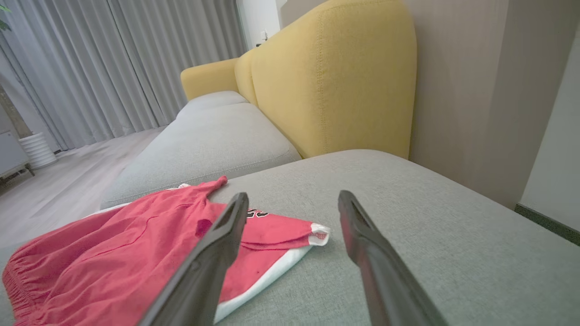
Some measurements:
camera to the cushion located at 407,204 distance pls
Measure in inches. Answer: 11.2 inches
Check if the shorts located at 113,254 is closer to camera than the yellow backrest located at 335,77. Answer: yes
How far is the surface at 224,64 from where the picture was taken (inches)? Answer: 97.9 inches
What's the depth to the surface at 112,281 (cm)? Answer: 21.1 centimeters
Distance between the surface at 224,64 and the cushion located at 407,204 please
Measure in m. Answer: 2.723 meters
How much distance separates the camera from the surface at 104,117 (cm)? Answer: 301.5 centimeters
